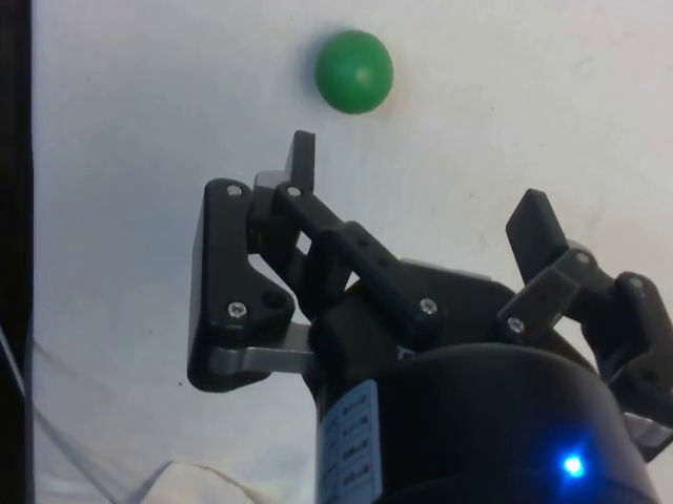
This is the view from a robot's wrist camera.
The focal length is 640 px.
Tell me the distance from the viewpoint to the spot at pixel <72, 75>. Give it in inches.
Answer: 15.1 in
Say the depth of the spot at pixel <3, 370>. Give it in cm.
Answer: 55.7 cm
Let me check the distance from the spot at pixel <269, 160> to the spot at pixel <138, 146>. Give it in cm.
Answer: 8.3 cm
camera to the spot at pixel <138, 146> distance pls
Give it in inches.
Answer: 16.1 in
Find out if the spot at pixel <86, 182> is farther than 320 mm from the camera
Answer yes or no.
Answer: Yes
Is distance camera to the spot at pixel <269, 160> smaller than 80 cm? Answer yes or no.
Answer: Yes
